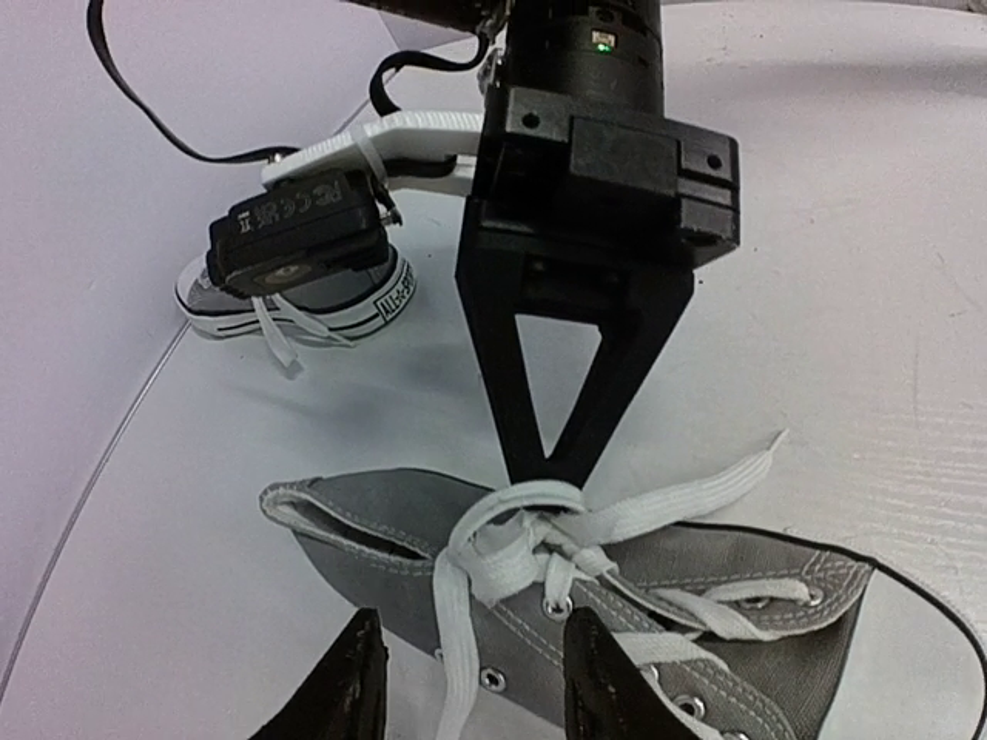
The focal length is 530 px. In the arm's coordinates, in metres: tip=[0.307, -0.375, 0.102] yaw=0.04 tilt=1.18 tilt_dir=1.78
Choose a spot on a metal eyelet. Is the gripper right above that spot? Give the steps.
Metal eyelet: at (491, 679)
Going straight down, the gripper lands at: (589, 668)
Gap right in the picture ≈ -0.024 m
Gap up in the picture ≈ -0.005 m
Picture right, in the arm's axes = (cos(yaw), sin(yaw)) = (cos(0.04), sin(0.04)) = (0.999, 0.040)
Picture up, in the arm's axes = (-sin(yaw), cos(yaw)) = (-0.040, 0.999)
Move = gap right * picture right + gap up * picture up = -0.024 * (0.999, 0.040) + (-0.005) * (-0.040, 0.999) = (-0.024, -0.006) m
Target = tip + move = (0.307, -0.375) + (-0.024, -0.006) = (0.283, -0.381) m
Distance to move = sqrt((-0.024)^2 + (-0.006)^2) = 0.025 m
Lined up (within 0.02 m)? 0.025 >= 0.02, so no
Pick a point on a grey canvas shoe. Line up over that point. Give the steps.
Grey canvas shoe: at (765, 635)
Going straight down, the gripper lands at: (589, 668)
Gap right in the picture ≈ 0.059 m
Gap up in the picture ≈ -0.005 m, ignoring height (the point only appears above the landing spot because of the viewpoint)
Picture right, in the arm's axes = (cos(yaw), sin(yaw)) = (cos(0.04), sin(0.04)) = (0.999, 0.040)
Picture up, in the arm's axes = (-sin(yaw), cos(yaw)) = (-0.040, 0.999)
Move = gap right * picture right + gap up * picture up = 0.059 * (0.999, 0.040) + (-0.005) * (-0.040, 0.999) = (0.059, -0.003) m
Target = tip + move = (0.307, -0.375) + (0.059, -0.003) = (0.366, -0.378) m
Distance to move = sqrt(0.059^2 + (-0.003)^2) = 0.059 m
Lined up before moving (within 0.02 m)? 0.059 >= 0.02, so no
